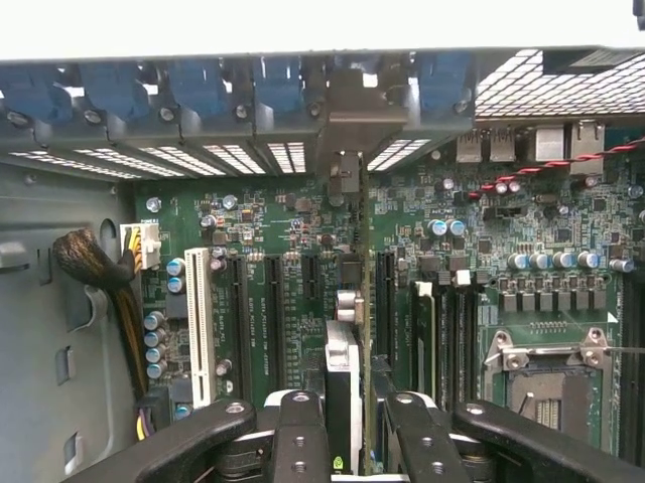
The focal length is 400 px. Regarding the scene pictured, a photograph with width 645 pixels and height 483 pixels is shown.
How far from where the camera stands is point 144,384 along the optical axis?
0.218 meters

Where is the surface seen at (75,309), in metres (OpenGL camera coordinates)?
(-0.107, -0.027, -0.171)

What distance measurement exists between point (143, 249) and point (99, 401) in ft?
0.248

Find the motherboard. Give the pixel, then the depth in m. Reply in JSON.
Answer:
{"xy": [282, 272], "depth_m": 0.217}

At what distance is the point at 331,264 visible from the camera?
0.222m

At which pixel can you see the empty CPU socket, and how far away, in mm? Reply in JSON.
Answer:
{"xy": [548, 377], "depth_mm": 227}

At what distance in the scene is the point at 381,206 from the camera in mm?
221

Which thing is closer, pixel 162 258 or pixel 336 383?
pixel 336 383

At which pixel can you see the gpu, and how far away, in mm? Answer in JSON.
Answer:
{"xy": [349, 301], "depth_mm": 155}

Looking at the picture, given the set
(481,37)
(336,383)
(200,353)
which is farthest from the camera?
(200,353)

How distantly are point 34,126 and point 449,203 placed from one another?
18.9 cm

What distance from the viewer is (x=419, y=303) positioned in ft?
0.688

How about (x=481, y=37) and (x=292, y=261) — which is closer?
(x=481, y=37)

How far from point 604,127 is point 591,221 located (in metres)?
0.057

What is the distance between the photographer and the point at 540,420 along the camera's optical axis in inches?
9.05

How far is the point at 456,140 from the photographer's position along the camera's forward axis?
20.6cm

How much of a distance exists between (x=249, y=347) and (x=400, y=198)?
0.389ft

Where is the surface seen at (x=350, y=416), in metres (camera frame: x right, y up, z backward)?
(0.010, -0.057, -0.133)

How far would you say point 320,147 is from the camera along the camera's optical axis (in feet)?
0.438

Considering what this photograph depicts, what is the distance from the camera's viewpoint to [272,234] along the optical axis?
22.0 centimetres
